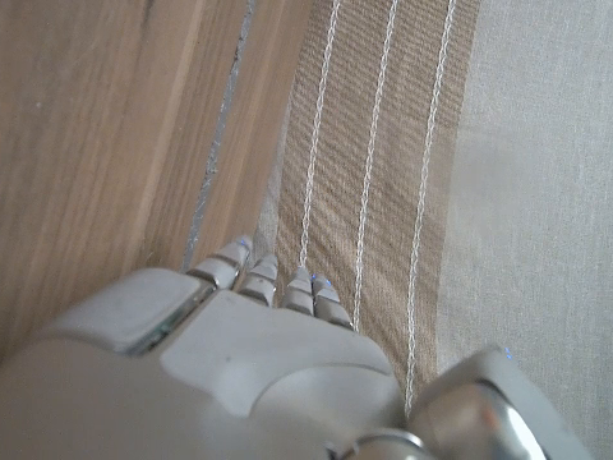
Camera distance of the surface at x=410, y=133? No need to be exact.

53 cm.

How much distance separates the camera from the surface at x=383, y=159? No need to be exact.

53 cm.

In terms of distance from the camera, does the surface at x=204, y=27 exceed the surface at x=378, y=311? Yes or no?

No.

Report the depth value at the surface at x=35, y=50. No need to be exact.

11 cm.

